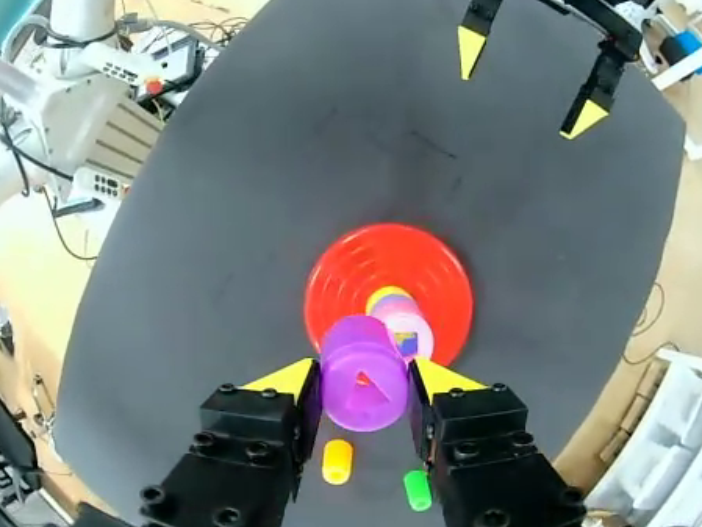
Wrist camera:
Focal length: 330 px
depth of the spot at (512, 180) (inches):
13
range to the spot at (241, 146) (inches):
14
the spot at (155, 277) depth (inches):
14
